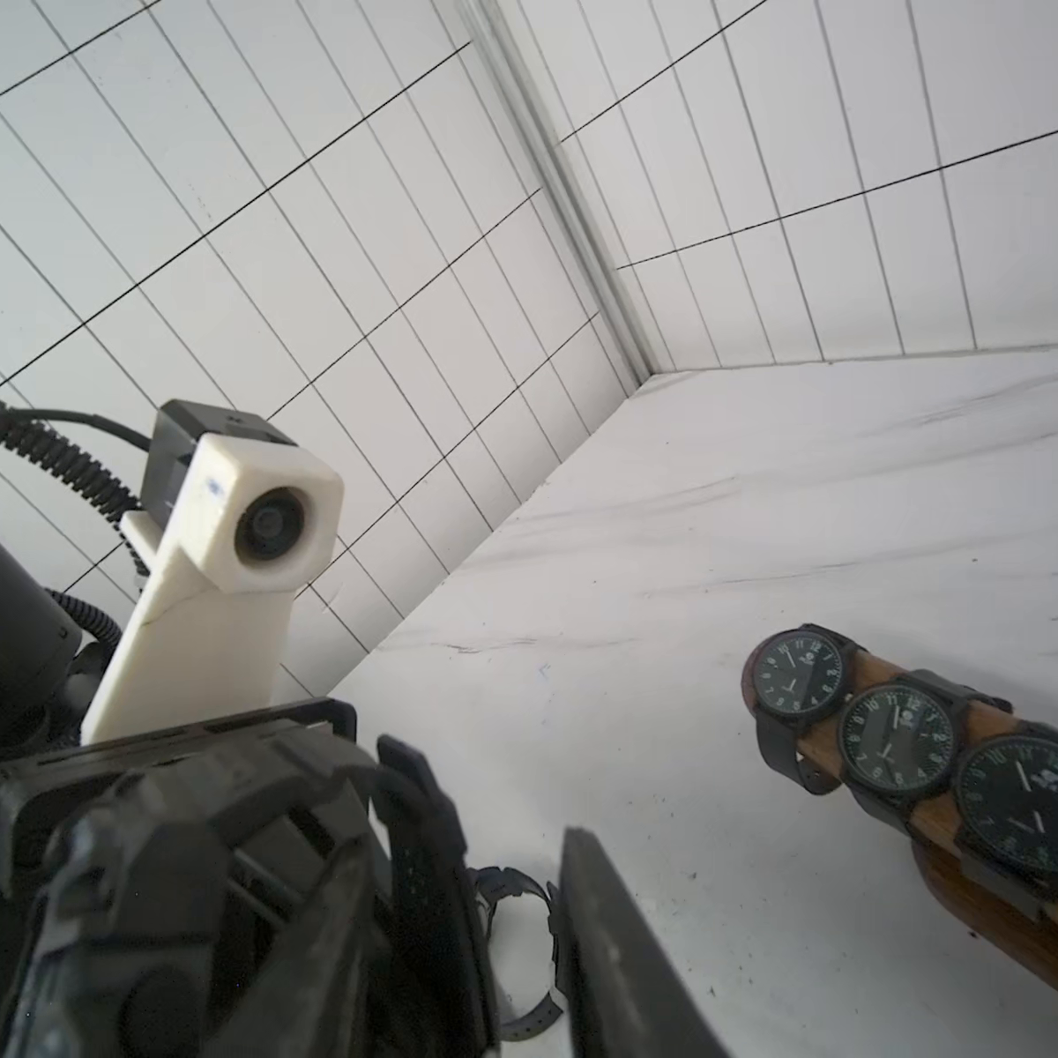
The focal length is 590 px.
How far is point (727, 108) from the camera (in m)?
0.540
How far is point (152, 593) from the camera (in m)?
0.148
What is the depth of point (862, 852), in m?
0.285
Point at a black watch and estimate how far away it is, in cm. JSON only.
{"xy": [902, 740], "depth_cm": 22.5}
